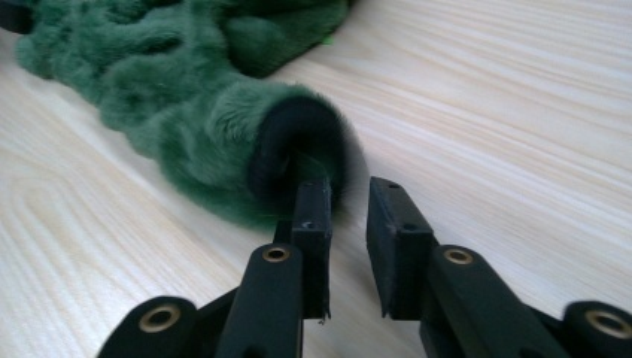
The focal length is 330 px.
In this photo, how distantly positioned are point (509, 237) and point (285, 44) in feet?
0.48

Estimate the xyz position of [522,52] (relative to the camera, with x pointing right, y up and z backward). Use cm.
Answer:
(11.0, 6.7, -17.1)

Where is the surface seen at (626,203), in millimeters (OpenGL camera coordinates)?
(119, -9, -123)

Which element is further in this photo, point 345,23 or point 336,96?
point 345,23

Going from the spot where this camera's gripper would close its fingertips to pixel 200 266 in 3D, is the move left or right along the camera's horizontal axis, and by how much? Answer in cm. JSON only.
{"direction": "left", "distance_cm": 5.5}

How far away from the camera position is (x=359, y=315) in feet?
0.37

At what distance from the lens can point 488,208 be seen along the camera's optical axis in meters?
0.13

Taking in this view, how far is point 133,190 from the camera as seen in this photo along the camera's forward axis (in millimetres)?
153

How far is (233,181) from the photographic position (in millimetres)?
116

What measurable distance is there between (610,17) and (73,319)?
0.30 meters

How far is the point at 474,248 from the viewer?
12.1 cm

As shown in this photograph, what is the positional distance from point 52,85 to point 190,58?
12.2 centimetres

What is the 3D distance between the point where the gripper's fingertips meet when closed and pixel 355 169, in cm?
3.6

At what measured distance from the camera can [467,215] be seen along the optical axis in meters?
0.13

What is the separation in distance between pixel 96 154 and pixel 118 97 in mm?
34

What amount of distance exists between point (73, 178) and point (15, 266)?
0.147 ft

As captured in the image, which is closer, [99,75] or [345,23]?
[99,75]

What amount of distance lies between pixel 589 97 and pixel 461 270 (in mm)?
144

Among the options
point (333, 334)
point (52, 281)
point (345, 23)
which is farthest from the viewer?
point (345, 23)

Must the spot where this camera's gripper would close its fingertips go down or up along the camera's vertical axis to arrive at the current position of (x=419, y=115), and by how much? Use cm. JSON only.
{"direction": "up", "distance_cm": 3.7}

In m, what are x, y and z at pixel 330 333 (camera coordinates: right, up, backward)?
(0.005, -0.054, -0.112)

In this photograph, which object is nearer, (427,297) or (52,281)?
(427,297)

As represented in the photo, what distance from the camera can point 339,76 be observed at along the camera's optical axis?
0.18m

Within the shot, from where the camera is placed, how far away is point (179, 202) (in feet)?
0.48

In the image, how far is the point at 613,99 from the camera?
0.15 meters

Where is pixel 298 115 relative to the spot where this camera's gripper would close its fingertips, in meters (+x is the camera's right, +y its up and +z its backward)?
(-0.014, 0.025, 0.019)

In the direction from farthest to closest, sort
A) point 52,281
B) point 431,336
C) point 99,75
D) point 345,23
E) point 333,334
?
point 345,23 → point 99,75 → point 52,281 → point 333,334 → point 431,336
